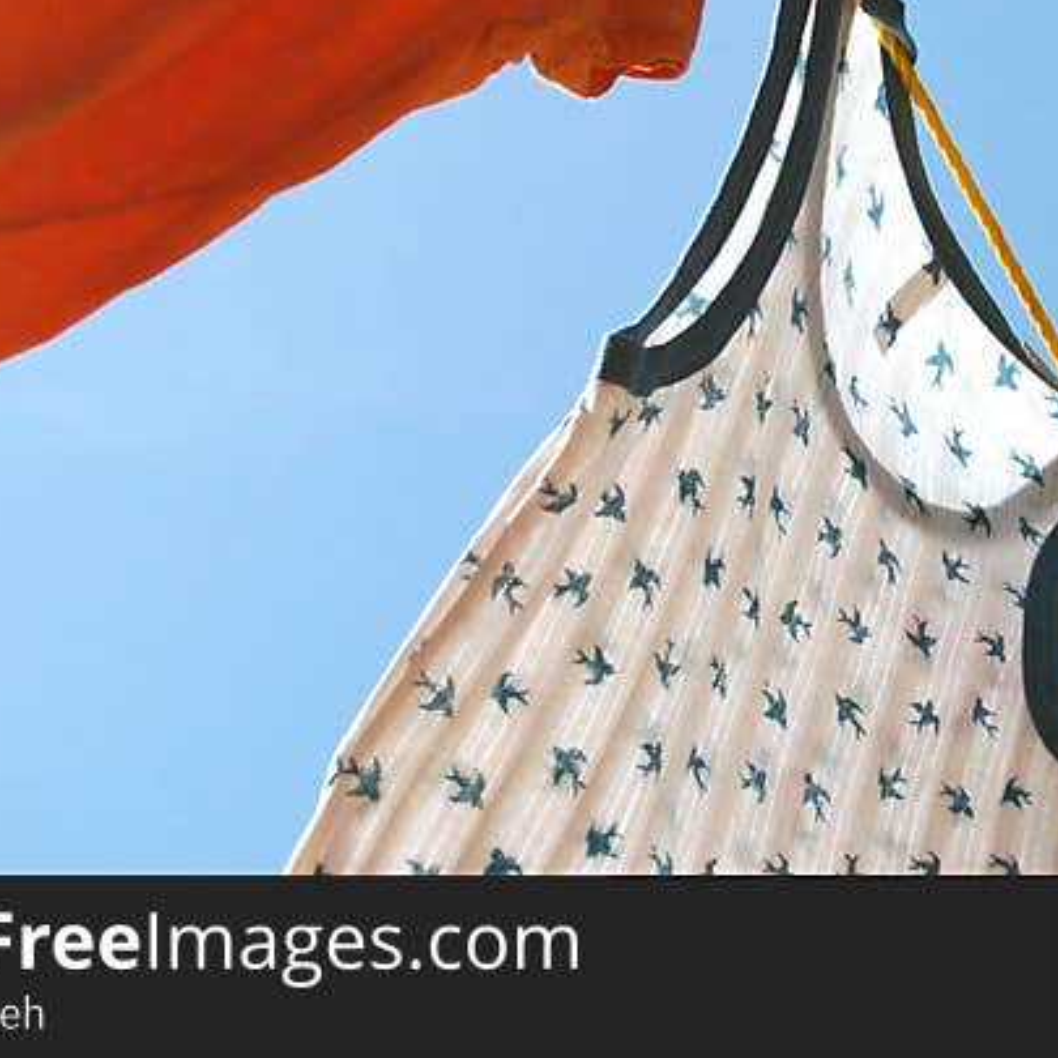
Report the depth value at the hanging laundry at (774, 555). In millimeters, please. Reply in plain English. From the viewpoint of this photo, the hanging laundry at (774, 555) is 1503 millimeters away.
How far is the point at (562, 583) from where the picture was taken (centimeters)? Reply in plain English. The point at (562, 583) is at a depth of 139 centimeters.
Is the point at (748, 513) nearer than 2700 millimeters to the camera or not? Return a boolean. true
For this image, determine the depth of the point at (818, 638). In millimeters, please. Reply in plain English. The point at (818, 638) appears at a camera distance of 1509 millimeters.
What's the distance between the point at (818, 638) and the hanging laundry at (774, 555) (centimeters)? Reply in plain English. Measured point to point, the point at (818, 638) and the hanging laundry at (774, 555) are 5 centimeters apart.
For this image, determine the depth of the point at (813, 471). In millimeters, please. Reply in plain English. Relative to the camera, the point at (813, 471) sits at a depth of 1551 millimeters.
